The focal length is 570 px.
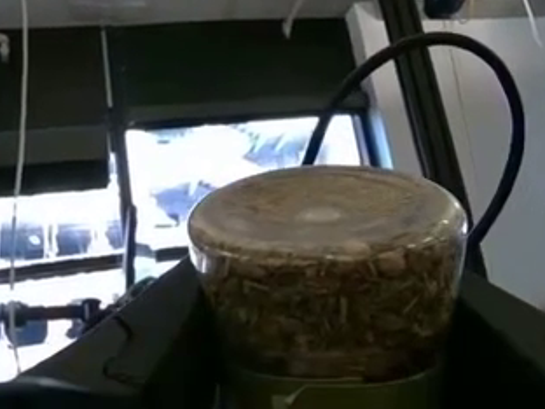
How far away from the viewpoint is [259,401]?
8.2 centimetres

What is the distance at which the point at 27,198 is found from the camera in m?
3.14

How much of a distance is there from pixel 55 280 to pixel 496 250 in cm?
253.8

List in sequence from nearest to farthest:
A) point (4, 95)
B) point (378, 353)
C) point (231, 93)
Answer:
point (378, 353), point (4, 95), point (231, 93)

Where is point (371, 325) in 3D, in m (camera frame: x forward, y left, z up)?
(0.076, -0.013, -0.016)

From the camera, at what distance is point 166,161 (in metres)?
3.37

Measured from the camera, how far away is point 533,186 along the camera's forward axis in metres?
3.35

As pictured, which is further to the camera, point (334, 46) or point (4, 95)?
point (334, 46)

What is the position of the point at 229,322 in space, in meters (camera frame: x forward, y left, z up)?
(0.081, 0.006, -0.017)

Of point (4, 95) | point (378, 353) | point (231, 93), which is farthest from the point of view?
point (231, 93)

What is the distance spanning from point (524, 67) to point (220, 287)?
371.8cm

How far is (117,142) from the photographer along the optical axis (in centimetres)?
332.2

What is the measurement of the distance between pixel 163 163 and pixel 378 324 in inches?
132.49

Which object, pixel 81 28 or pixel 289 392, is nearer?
pixel 289 392

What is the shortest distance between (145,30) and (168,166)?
0.89m

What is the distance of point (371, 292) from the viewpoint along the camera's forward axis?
0.244 ft

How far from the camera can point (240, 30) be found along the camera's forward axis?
3.62m

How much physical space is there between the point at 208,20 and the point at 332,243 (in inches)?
144.99

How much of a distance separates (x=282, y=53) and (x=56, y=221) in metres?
1.74

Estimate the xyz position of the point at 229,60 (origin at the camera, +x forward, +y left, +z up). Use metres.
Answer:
(3.555, 0.275, 0.920)

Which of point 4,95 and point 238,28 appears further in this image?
point 238,28

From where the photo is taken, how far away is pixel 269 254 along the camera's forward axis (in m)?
0.08

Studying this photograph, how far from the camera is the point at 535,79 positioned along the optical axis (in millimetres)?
3356
